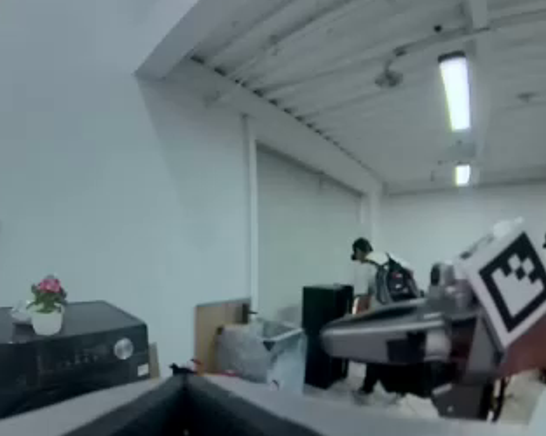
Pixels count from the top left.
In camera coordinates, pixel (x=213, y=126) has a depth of 2.1 metres.
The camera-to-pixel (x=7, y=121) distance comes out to 0.9 metres.
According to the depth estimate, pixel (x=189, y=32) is 1.3 metres from the camera.
